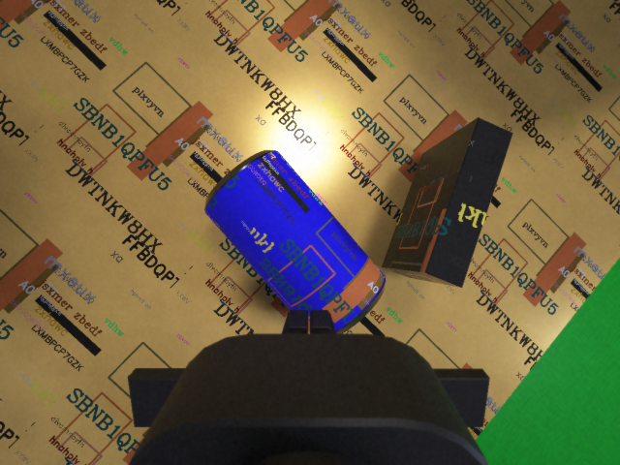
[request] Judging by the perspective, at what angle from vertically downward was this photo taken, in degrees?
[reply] 7
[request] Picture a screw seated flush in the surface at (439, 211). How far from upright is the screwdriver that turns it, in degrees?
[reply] 90
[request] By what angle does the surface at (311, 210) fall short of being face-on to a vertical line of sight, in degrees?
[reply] 37
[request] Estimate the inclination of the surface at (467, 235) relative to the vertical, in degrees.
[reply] 90
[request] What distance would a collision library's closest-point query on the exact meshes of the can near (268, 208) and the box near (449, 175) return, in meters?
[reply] 0.011
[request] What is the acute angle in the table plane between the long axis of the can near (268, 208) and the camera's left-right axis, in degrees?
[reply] 49
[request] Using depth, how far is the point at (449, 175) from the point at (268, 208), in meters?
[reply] 0.118
